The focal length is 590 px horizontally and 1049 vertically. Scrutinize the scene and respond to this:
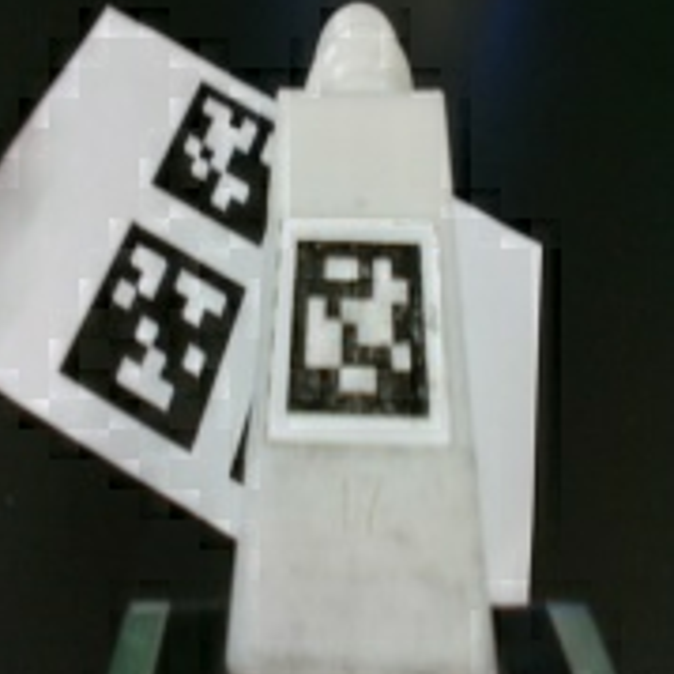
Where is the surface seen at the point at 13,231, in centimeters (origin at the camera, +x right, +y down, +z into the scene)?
(-11.9, -2.2, 21.8)

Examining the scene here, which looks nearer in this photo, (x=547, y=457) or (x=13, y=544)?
(x=13, y=544)

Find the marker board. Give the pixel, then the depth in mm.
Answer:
(126, 220), 228 mm

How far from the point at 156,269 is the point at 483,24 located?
0.660 ft

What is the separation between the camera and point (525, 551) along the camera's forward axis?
19.5 cm

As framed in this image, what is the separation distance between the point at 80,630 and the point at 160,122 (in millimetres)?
134

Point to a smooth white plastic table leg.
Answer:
[359,483]

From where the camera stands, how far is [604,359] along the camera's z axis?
0.779 feet

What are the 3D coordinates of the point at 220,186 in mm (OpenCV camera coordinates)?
(-48, -35, 245)

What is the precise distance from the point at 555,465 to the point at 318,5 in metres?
0.18

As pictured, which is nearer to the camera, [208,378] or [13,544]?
[13,544]

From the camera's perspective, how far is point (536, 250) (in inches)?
10.18

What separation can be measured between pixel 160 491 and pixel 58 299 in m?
0.06

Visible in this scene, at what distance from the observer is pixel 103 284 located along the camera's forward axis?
0.21 meters

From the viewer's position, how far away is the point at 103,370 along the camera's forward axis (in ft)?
0.65

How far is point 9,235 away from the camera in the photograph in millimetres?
216

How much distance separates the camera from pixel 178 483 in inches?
7.32

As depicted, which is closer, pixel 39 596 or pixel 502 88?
pixel 39 596

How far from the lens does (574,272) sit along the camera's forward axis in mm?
256
